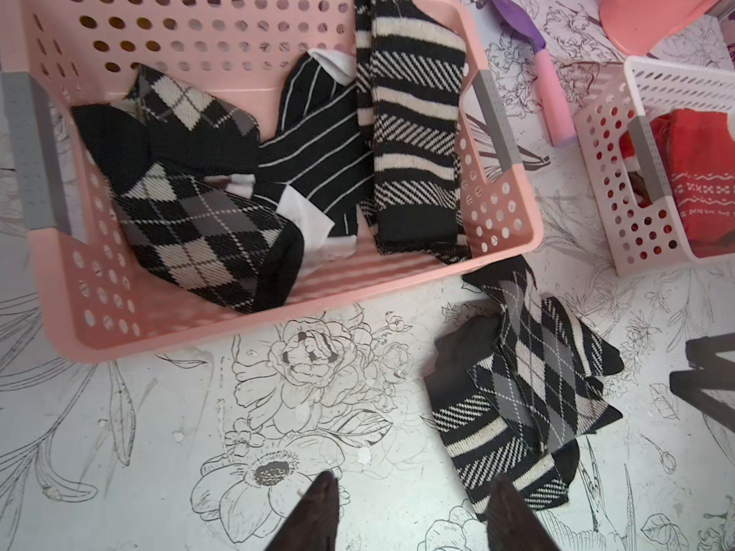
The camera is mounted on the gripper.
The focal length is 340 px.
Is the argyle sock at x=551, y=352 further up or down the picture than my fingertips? Up.
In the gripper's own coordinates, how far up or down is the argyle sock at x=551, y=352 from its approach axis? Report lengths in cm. 9.3 cm down.
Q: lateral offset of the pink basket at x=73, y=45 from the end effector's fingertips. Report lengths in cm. 21.7 cm to the left.
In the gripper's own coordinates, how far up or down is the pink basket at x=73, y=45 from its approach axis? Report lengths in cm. 12.5 cm up.
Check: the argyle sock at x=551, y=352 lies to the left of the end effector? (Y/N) N.
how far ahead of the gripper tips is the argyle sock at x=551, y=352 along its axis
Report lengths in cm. 19.4 cm.
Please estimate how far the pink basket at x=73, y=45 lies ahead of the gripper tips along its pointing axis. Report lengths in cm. 20.0 cm.
